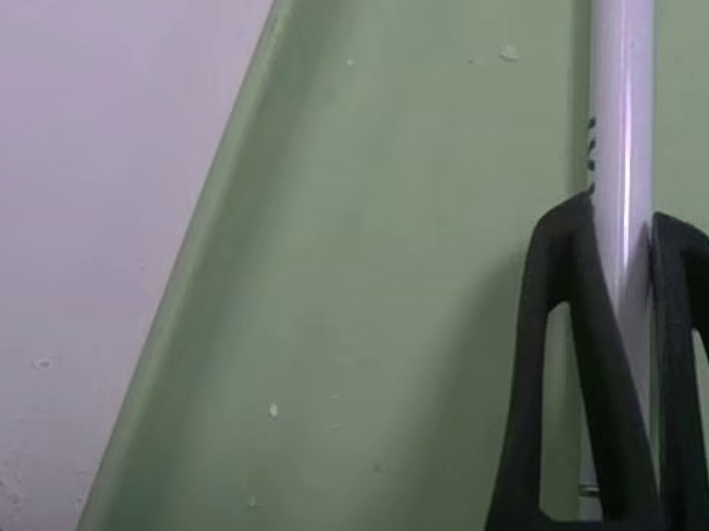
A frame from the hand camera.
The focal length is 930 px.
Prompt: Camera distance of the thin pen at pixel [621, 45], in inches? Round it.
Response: 5 inches

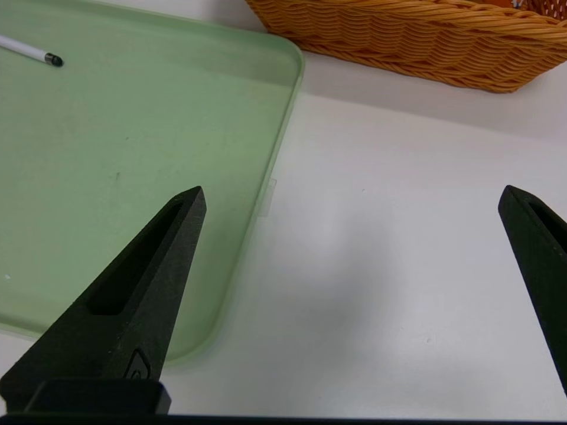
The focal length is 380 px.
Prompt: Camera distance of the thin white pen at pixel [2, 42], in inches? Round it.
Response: 13 inches

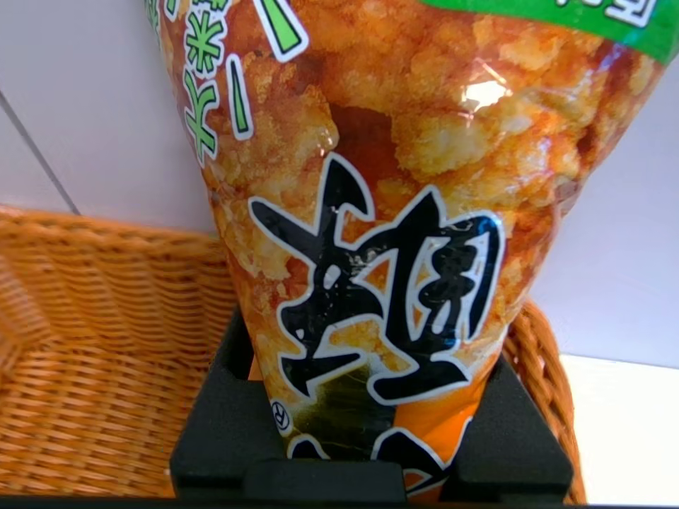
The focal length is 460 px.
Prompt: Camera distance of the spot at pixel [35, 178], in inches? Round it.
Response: 7 inches

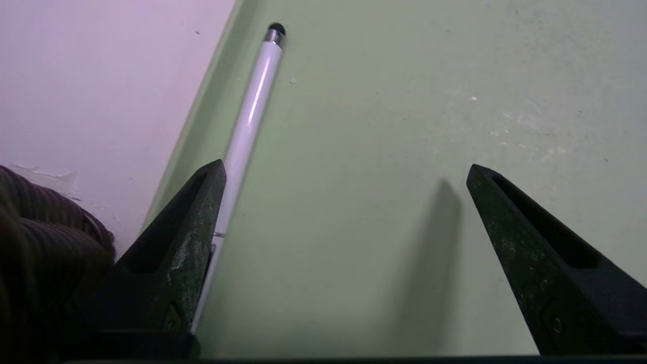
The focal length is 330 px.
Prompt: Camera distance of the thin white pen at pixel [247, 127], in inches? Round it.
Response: 5 inches

